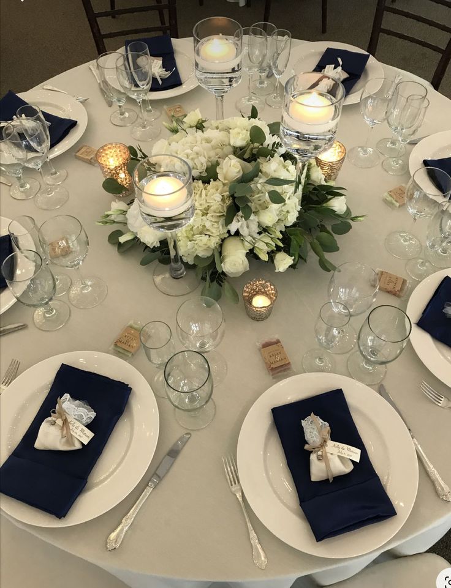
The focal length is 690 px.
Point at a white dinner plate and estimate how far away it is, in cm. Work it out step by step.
Pixel: (279, 478)
Edges: (238, 448), (416, 481)
Size in pixels = √((416 - 238)² + (481 - 448)²) = 181 px
Real size ≈ 28.8 cm
Depth = focal length × real size / size in pixels = 690 × 28.8 / 181 = 109.8 cm
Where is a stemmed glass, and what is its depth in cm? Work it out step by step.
Pixel: (167, 215)
Edges: (159, 155), (178, 295)
Size in pixels = √((178 - 159)² + (295 - 155)²) = 141 px
Real size ≈ 24.3 cm
Depth = focal length × real size / size in pixels = 690 × 24.3 / 141 = 118.9 cm
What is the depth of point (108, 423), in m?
1.13
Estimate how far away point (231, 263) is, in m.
1.20
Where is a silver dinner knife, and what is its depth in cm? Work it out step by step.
Pixel: (146, 492)
Edges: (108, 550), (187, 432)
Size in pixels = √((187 - 108)² + (550 - 432)²) = 142 px
Real size ≈ 22.5 cm
Depth = focal length × real size / size in pixels = 690 × 22.5 / 142 = 109.3 cm
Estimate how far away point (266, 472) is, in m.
1.09
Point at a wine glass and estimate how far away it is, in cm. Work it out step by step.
Pixel: (72, 256)
Edges: (53, 217), (94, 305)
Size in pixels = √((94 - 53)² + (305 - 217)²) = 97 px
Real size ≈ 18.2 cm
Depth = focal length × real size / size in pixels = 690 × 18.2 / 97 = 129.5 cm
